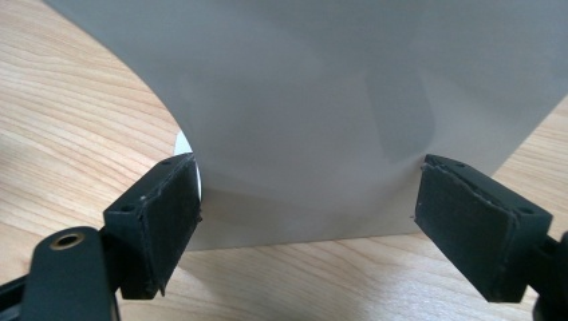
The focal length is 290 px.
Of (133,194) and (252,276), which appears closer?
(133,194)

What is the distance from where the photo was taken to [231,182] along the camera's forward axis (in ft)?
0.312

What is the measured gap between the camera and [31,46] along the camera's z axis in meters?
0.246

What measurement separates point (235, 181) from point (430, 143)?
6.4cm

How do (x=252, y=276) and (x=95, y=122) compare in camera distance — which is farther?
(x=95, y=122)

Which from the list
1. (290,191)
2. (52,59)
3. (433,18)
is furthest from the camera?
(52,59)

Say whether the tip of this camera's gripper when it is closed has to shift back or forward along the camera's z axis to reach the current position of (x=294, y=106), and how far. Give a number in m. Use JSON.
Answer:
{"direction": "back", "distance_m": 0.032}

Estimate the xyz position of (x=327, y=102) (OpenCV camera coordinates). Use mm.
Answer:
(12, -16, 81)

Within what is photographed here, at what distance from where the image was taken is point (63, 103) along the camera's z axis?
19.8 cm

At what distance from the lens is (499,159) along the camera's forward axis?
10.7cm

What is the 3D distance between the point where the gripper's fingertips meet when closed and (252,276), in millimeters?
51

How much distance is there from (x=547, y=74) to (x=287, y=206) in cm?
8.7

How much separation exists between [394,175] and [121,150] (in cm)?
15.2

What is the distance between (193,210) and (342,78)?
0.192ft

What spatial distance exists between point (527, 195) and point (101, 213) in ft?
0.741

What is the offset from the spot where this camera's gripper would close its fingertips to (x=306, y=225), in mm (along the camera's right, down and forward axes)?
(0, 19, 3)

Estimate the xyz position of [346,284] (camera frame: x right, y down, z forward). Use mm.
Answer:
(27, 53, 125)

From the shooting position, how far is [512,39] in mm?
74

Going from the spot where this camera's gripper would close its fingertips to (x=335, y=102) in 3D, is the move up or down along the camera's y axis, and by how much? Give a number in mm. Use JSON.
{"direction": "up", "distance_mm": 23}

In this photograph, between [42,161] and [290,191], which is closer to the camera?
[290,191]

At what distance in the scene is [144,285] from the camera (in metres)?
0.067

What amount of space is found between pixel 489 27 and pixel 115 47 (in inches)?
3.52

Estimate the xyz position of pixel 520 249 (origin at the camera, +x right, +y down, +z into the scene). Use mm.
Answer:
(52, 20, 64)

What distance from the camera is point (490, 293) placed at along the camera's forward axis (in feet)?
0.224

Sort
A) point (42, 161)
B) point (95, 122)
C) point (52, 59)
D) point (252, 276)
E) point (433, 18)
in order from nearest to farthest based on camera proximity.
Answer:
point (433, 18), point (252, 276), point (42, 161), point (95, 122), point (52, 59)

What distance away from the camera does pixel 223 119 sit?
0.081 metres

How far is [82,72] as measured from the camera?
0.223 meters
